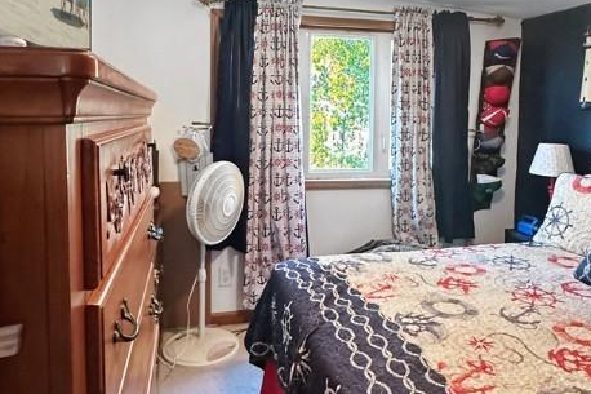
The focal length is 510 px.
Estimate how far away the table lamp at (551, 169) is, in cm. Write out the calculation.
Edges: (549, 142), (549, 199)
Real size ≈ 37.5 cm
Apparent size = 199 − 142 = 57 px
Depth = focal length × real size / apparent size = 510 × 37.5 / 57 = 335.5 cm
